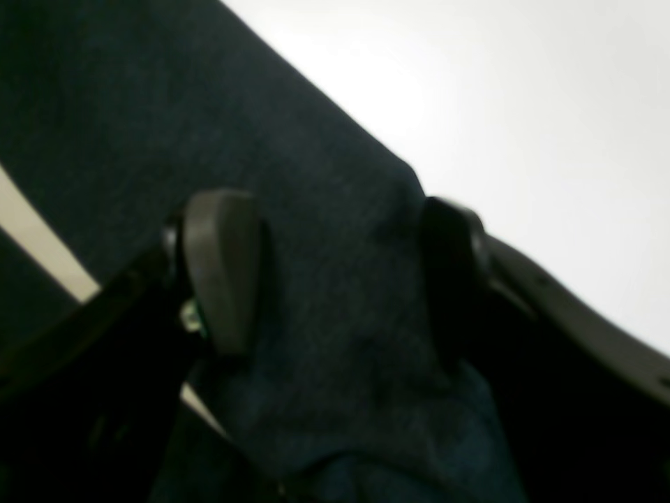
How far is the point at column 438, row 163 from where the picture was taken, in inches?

4.6 inches

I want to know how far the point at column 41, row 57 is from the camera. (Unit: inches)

4.6 inches

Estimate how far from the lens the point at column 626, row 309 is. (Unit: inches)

4.4 inches

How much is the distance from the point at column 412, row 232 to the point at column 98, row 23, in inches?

4.5 inches

